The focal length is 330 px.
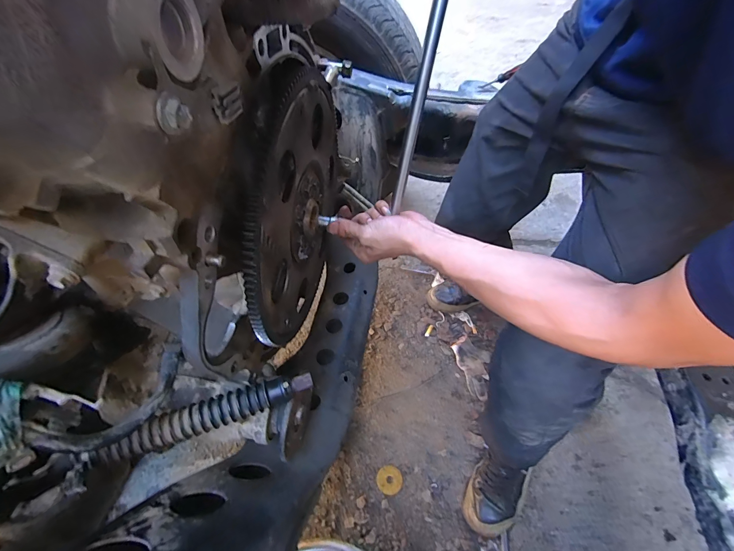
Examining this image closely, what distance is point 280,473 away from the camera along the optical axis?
1.382ft

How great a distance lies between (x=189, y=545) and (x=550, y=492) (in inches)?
30.39

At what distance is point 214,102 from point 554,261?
0.327m

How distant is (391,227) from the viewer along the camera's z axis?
0.413 metres

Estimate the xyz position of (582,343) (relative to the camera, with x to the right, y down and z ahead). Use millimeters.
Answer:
(189, 59, 290)

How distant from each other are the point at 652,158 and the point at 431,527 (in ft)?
2.544

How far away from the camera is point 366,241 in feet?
1.371

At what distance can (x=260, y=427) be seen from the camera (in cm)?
41.4

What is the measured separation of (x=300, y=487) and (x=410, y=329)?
0.640 m

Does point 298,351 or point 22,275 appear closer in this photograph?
point 22,275

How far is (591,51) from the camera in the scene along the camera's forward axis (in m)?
0.404

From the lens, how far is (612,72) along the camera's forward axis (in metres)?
0.393

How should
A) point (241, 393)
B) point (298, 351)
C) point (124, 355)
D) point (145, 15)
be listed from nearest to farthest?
point (145, 15) < point (241, 393) < point (124, 355) < point (298, 351)

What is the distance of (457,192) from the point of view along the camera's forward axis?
0.626m

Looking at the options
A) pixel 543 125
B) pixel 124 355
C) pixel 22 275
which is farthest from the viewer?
pixel 543 125

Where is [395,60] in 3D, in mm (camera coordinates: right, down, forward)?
(76, -566, 871)

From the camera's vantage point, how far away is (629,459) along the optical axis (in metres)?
0.767

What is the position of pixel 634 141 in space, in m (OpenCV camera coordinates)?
(0.297, -0.149, 0.369)

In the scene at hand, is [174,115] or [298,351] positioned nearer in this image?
[174,115]

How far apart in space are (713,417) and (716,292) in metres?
0.418

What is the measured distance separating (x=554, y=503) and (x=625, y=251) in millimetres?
665

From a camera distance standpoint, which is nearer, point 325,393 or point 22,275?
point 22,275

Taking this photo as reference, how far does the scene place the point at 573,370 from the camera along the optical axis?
1.104ft
